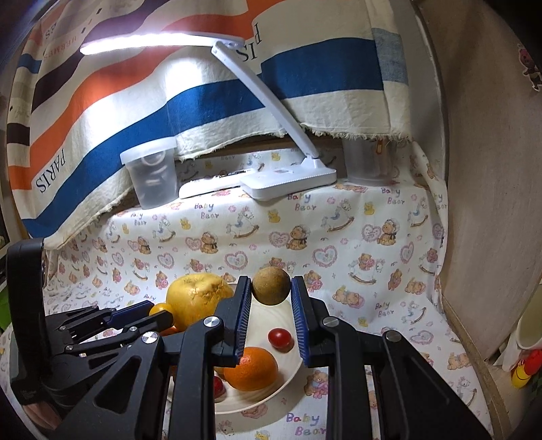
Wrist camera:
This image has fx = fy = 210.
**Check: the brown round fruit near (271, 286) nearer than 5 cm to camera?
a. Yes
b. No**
b. No

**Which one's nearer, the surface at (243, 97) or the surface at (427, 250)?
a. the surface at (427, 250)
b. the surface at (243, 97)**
a. the surface at (427, 250)

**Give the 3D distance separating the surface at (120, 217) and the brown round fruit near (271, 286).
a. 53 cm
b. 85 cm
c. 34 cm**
c. 34 cm

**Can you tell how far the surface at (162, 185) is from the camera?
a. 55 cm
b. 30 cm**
b. 30 cm

